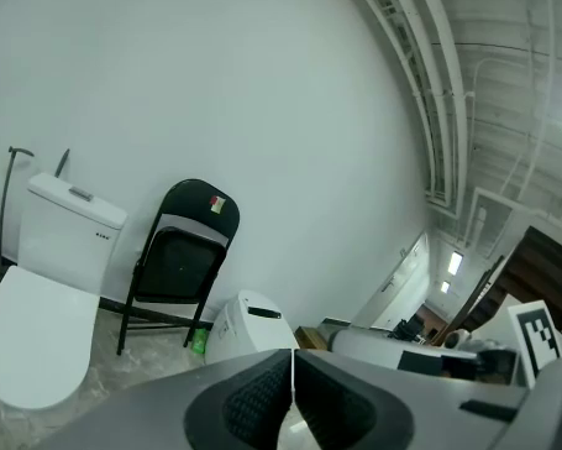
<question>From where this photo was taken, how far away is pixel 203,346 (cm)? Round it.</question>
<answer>107 centimetres</answer>
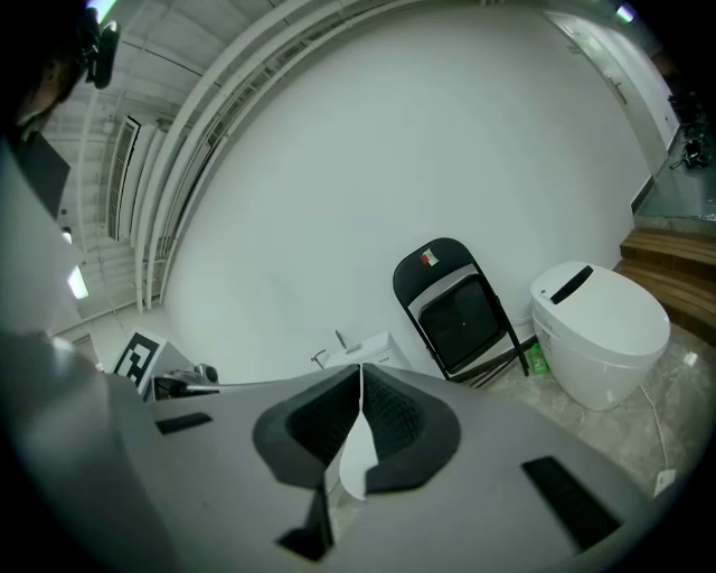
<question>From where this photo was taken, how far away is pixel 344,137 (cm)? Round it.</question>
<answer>82 centimetres</answer>
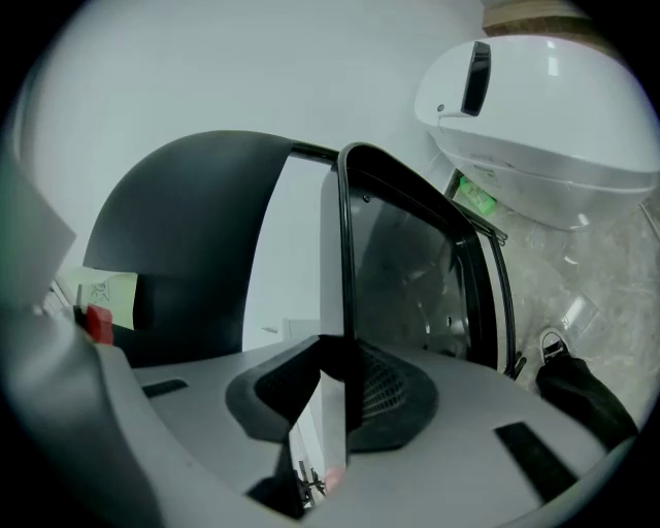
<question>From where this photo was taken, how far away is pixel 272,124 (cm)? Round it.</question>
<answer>38 centimetres</answer>
